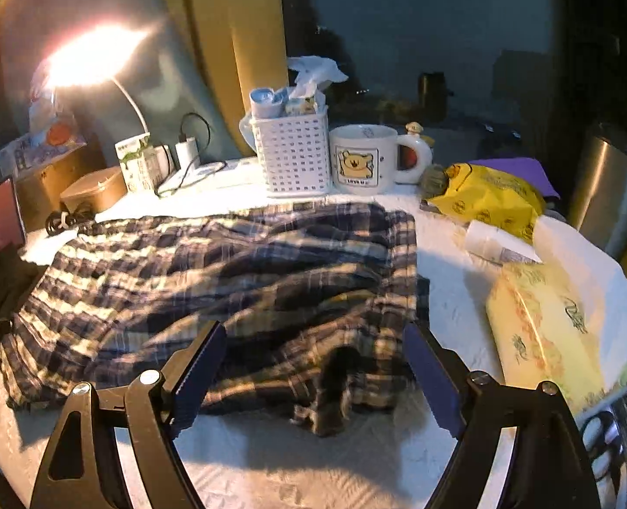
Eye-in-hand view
how far past the yellow bag at (487,200) is the basket at (292,156), depth-wise
Use a full sentence. Seen from the camera, the basket at (292,156) lies further off than the yellow bag at (487,200) by about 4.4 in.
the depth at the mug at (364,158)? Use a full sentence. Seen from the camera, the mug at (364,158) lies at a depth of 12.7 in.
Point (144,141): how much farther than point (298,237)? Use a full sentence. The range offset of point (144,141) beyond point (298,237) is 7.6 in.
